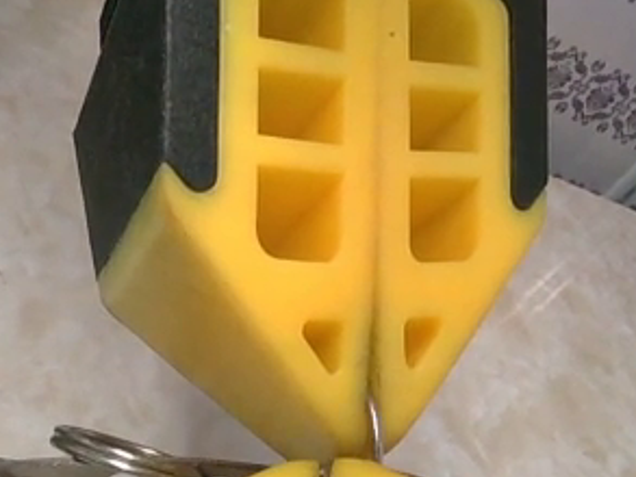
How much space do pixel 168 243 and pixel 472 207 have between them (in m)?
0.04

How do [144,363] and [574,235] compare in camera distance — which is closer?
[144,363]

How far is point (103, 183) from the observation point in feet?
0.37

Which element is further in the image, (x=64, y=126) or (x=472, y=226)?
(x=64, y=126)

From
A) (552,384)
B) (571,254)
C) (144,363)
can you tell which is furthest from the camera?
(571,254)

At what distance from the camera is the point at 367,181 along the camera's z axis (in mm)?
97

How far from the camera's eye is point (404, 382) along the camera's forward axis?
0.322ft

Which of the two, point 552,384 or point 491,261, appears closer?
point 491,261

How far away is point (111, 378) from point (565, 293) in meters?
0.41

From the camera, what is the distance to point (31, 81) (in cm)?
52.2

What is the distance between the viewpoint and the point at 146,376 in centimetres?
41.9

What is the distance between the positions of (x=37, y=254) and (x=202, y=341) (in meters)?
0.36

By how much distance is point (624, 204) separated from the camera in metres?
0.88

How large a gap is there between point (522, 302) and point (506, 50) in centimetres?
56.0

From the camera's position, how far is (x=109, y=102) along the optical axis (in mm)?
109

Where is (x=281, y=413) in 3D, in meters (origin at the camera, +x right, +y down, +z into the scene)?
(-0.004, 0.020, 0.099)

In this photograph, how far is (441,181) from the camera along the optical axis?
10.2cm

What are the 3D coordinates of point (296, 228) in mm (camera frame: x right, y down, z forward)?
(-3, -1, 103)

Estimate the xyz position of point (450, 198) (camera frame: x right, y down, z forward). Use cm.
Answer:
(1.6, -0.5, 10.6)

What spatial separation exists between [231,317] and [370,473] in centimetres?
2.2

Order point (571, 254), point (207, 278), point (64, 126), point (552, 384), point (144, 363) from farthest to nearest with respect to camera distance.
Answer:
point (571, 254) → point (552, 384) → point (64, 126) → point (144, 363) → point (207, 278)

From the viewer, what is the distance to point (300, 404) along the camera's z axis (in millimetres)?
95

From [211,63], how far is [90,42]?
1.723 ft
